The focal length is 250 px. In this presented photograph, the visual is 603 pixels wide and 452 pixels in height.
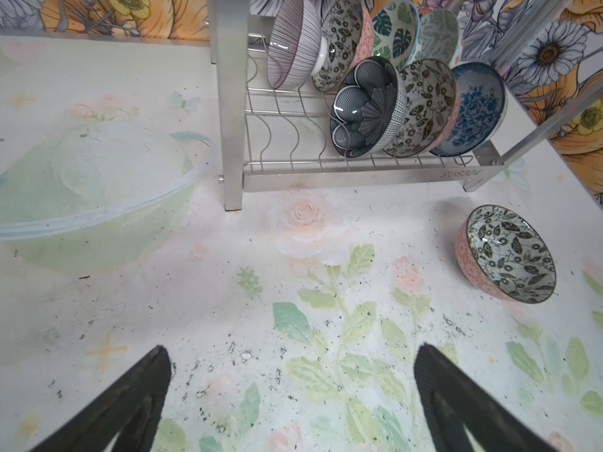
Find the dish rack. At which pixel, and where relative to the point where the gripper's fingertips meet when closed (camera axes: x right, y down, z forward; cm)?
(231, 117), offset (-5.2, -12.8, 10.1)

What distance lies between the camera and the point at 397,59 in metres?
0.412

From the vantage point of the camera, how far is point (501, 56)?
0.660 metres

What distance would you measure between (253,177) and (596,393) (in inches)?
18.83

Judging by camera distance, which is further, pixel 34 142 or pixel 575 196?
pixel 575 196

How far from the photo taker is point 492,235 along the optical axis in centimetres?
36.4

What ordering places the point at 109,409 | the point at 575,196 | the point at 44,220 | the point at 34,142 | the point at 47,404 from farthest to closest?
the point at 575,196 > the point at 34,142 > the point at 44,220 > the point at 47,404 > the point at 109,409

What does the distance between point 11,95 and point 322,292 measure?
45.8cm

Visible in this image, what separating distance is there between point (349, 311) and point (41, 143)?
41.3 cm

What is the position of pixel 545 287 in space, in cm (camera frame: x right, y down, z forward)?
(28.7, 6.7, 30.9)

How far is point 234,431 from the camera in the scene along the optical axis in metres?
0.230

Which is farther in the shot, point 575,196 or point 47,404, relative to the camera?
point 575,196

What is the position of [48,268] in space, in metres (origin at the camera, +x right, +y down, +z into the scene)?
(-0.251, 0.039, 0.245)

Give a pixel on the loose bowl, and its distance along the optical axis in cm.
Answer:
[505,254], 35.7 cm

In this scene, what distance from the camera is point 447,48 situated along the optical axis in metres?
0.372

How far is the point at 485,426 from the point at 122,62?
0.526 metres

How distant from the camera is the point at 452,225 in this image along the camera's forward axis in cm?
38.5

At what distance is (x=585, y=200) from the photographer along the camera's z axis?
485mm

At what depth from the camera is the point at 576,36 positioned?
1.791 feet
